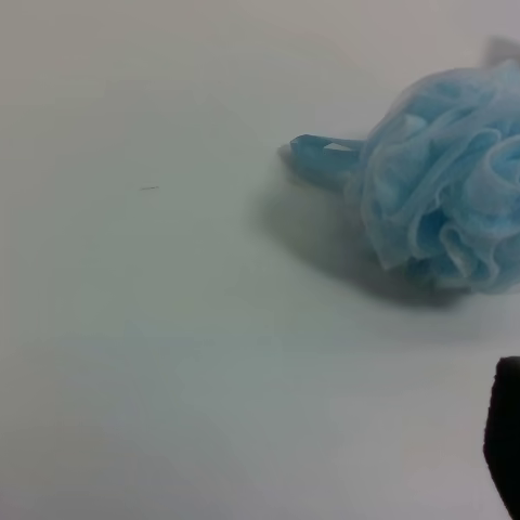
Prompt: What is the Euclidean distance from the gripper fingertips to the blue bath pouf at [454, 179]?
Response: About 0.264m.

